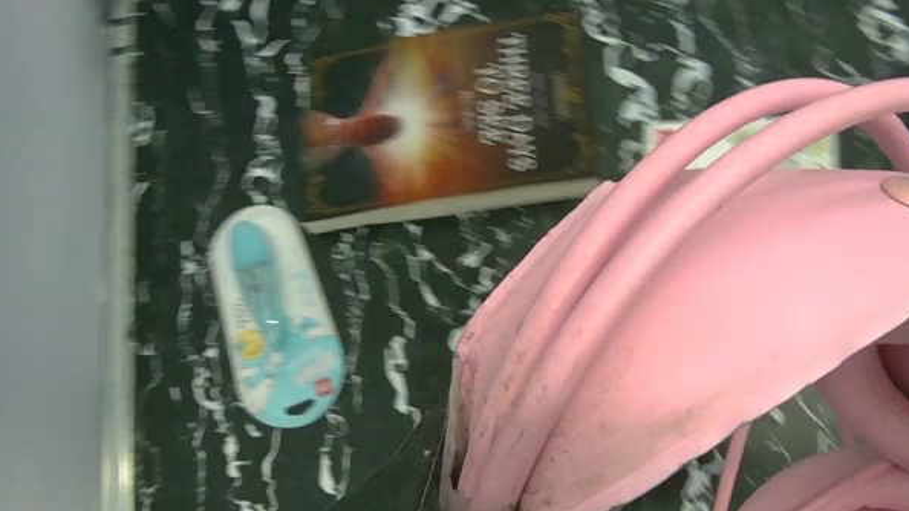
Operator: Measured from the camera's view, what's the offset of the blue-and-white case at (277, 320) from the book at (455, 117) in left/right, up/down and forward/back? Report lengths in m.
Robot: left 0.126, down 0.144, forward 0.001
Operator: Is the blue-and-white case at (277, 320) too wide to fit between gripper fingers that open to 0.05 m?
Robot: yes
